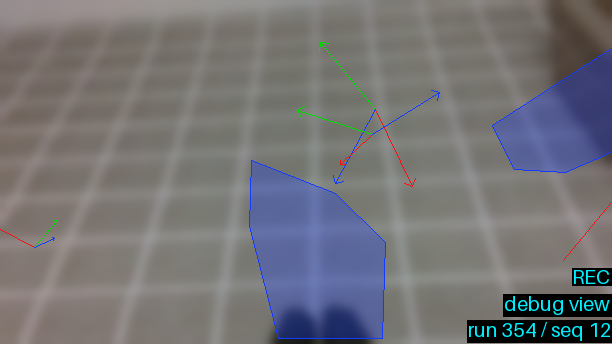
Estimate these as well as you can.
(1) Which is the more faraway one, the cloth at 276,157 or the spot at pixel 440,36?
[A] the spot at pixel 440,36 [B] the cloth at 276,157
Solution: A
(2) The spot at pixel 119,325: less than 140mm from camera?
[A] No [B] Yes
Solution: A
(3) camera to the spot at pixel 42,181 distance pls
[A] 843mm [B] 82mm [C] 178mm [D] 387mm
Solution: D
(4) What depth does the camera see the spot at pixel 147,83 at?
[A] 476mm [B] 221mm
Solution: A
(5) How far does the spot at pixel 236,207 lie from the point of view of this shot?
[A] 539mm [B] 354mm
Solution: B
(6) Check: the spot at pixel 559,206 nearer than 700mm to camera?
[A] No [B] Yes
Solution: B
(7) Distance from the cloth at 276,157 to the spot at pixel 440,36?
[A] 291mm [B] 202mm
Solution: B
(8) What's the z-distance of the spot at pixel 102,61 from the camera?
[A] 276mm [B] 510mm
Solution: B
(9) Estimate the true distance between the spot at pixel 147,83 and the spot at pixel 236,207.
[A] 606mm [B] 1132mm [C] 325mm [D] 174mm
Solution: D
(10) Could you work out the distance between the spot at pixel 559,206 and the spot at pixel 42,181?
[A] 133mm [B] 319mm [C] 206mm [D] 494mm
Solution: B
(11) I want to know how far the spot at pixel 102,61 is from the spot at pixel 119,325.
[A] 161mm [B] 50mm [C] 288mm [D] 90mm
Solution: C
